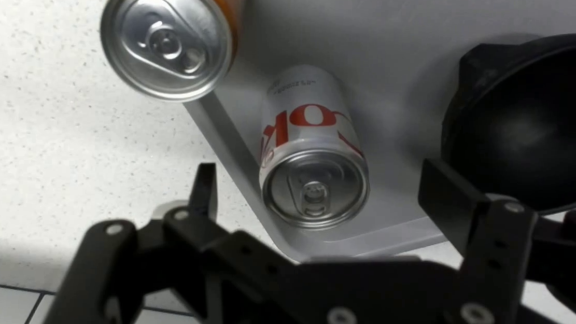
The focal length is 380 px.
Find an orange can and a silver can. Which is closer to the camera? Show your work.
Orange can: pixel (171, 18), depth ≈ 14.8 cm
Silver can: pixel (314, 170), depth ≈ 18.9 cm
Comparison: 14.8 < 18.9
Answer: orange can
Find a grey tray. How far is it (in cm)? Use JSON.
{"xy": [374, 14], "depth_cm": 24.5}
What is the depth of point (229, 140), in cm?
29.5
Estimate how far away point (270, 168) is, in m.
0.19
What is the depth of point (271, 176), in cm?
19.3
